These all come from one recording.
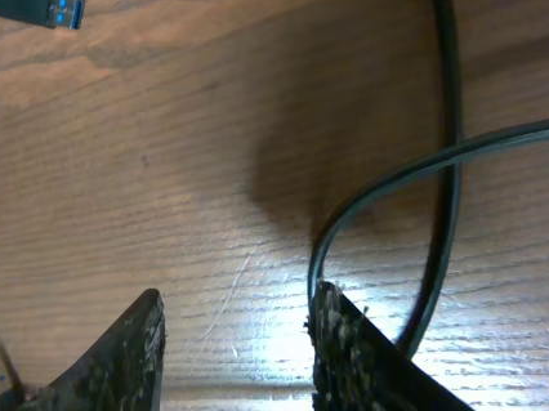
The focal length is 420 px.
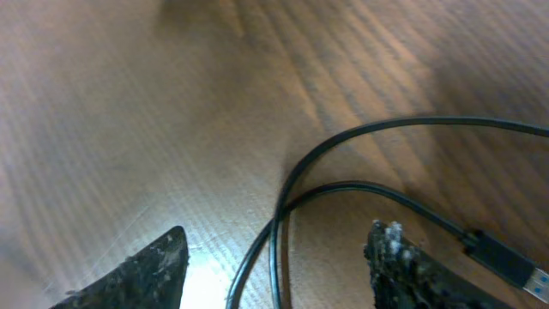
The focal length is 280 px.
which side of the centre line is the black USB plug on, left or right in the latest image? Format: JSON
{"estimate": "right"}

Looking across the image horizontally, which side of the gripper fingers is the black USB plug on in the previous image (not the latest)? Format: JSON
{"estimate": "left"}

